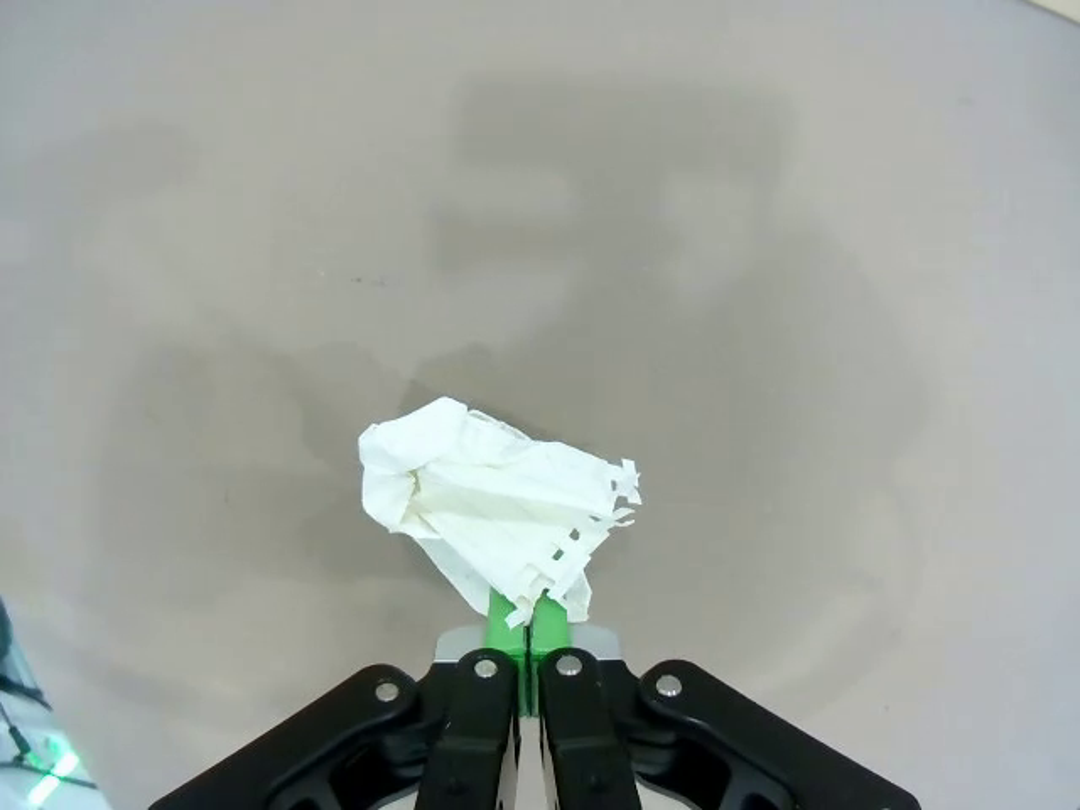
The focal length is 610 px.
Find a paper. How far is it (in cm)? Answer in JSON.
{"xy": [512, 513], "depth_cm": 13.3}
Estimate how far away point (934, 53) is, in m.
0.121
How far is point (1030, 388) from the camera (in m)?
0.147
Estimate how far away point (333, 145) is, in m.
0.138
